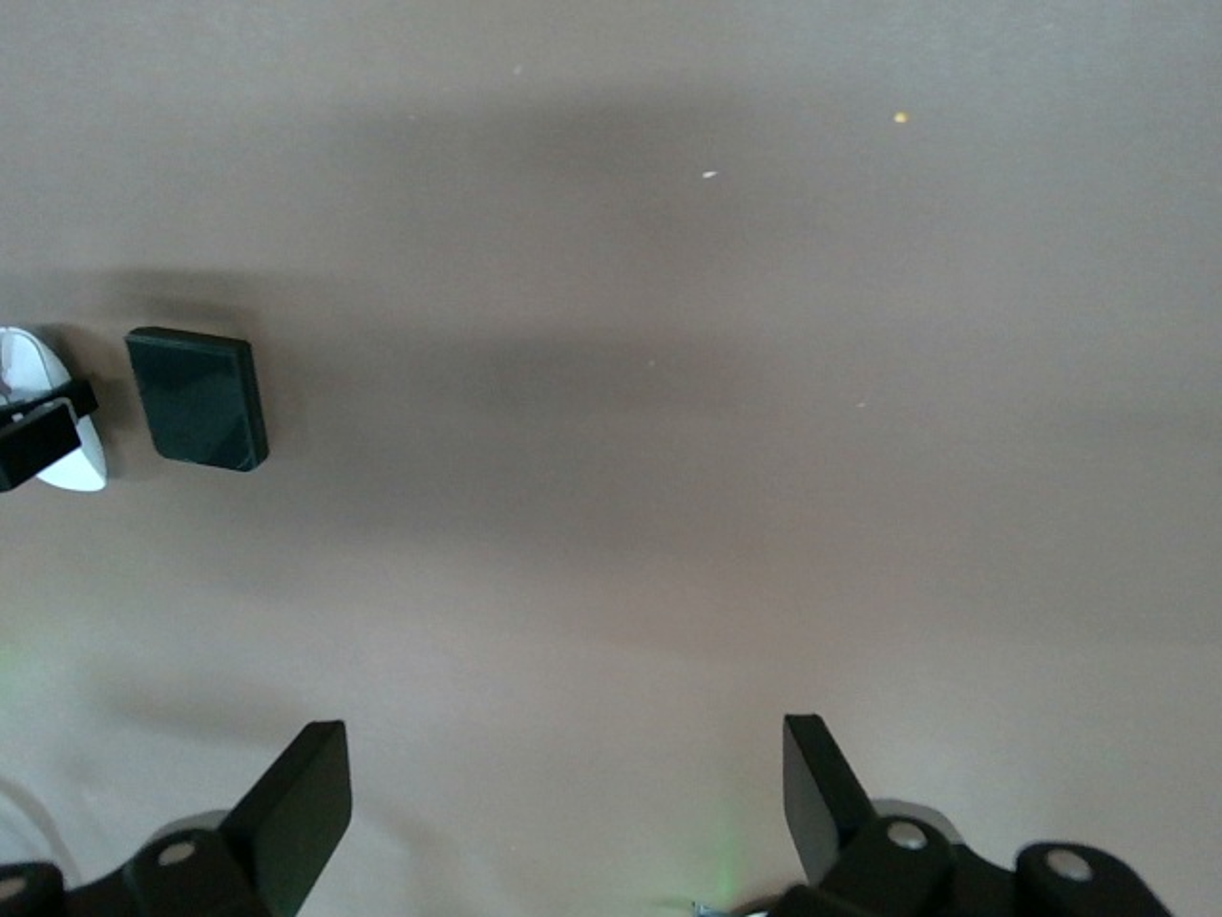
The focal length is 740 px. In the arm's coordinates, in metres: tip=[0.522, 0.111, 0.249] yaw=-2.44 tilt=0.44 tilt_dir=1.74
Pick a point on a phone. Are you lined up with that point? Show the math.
Phone: at (195, 400)
Spot straight below the gripper: (702, 350)
Offset right in the picture ~ -0.301 m
Offset up in the picture ~ -0.045 m
Picture right, in the arm's axes = (cos(yaw), sin(yaw)) = (cos(-2.44), sin(-2.44)) = (-0.764, -0.645)
Picture up, in the arm's axes = (-sin(yaw), cos(yaw)) = (0.645, -0.764)
Move = offset right * picture right + offset up * picture up = -0.301 * (-0.764, -0.645) + (-0.045) * (0.645, -0.764) = (0.201, 0.229) m
New position = tip + move = (0.522, 0.111) + (0.201, 0.229) = (0.723, 0.340) m
Distance to move = sqrt(0.201**2 + 0.229**2) = 0.305 m
Lined up (within 0.02 m)? 0.305 >= 0.02, so no
